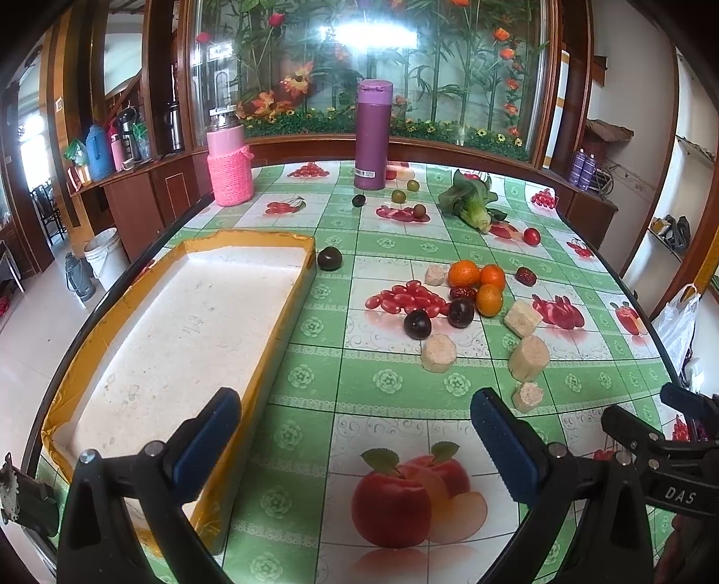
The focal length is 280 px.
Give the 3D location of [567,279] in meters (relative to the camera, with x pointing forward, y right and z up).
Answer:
(0.332, 0.328, 0.047)

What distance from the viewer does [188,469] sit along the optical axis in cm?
6.1

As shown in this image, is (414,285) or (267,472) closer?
(267,472)

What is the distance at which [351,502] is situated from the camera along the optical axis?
14.1cm

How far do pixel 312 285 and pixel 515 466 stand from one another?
0.824ft

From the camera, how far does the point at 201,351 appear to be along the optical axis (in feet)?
0.712

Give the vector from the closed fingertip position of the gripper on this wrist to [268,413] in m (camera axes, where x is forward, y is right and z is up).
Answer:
(0.054, -0.063, -0.040)

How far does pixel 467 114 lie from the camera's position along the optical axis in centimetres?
102.4

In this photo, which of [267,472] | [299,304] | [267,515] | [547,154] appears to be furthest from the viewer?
[547,154]

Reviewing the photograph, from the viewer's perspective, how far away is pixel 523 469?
0.202 ft

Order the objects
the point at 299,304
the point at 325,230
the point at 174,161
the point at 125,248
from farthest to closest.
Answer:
the point at 125,248, the point at 174,161, the point at 325,230, the point at 299,304

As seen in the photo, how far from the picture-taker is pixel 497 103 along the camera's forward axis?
95.8 cm

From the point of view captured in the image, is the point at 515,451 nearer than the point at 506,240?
Yes

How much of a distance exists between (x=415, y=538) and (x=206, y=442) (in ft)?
0.455

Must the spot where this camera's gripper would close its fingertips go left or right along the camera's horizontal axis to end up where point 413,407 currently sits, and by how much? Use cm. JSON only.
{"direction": "right", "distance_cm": 4.4}

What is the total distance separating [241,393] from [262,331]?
64 mm

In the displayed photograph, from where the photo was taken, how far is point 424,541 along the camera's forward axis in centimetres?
12.2

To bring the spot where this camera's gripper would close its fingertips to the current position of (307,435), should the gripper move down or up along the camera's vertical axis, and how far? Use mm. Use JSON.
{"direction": "down", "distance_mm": 51}

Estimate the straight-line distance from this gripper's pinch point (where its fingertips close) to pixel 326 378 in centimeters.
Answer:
8.4

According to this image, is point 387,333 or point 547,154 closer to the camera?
point 387,333

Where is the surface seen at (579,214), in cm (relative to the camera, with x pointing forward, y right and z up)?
(105.5, 120.2, 50.9)

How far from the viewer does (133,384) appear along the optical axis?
7.19 inches

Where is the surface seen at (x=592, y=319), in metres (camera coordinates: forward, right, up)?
(0.270, 0.321, -0.013)

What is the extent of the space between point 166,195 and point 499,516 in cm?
163.2

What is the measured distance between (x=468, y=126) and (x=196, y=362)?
4.768 ft

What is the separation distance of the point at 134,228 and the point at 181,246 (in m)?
1.433

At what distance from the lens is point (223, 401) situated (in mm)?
92
